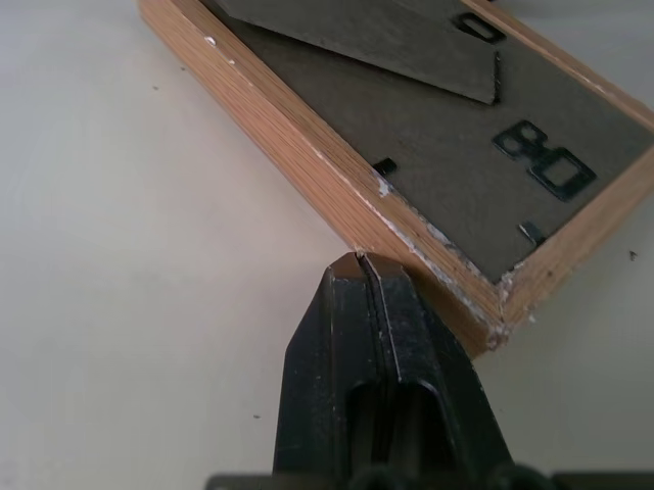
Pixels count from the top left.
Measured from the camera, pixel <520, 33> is 6.5 inches away.
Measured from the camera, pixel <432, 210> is 3.9 inches away.
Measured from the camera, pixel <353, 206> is 4.0 inches away.
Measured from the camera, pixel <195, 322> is 4.1 inches away.
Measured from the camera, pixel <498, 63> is 5.7 inches away.
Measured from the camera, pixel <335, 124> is 4.4 inches away.
